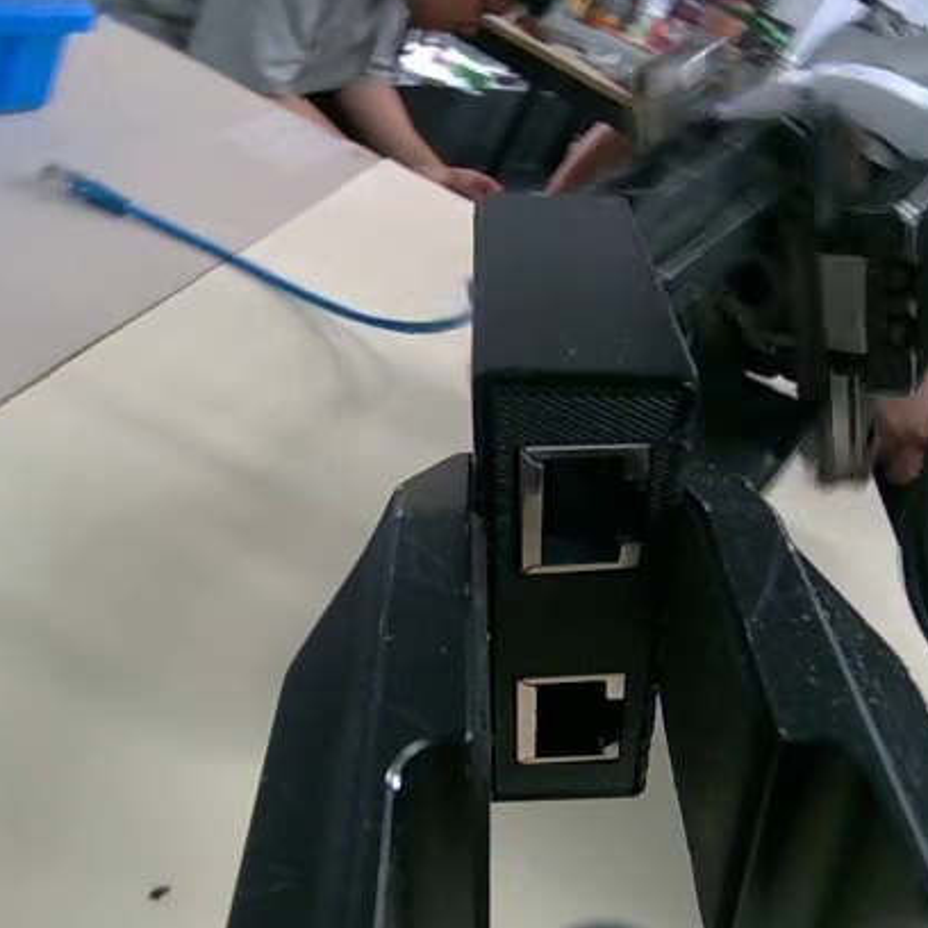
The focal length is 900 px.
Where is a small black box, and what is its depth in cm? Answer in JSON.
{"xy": [581, 355], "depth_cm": 7.9}
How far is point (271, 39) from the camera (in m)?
1.110
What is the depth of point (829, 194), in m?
0.154
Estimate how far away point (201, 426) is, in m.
0.335
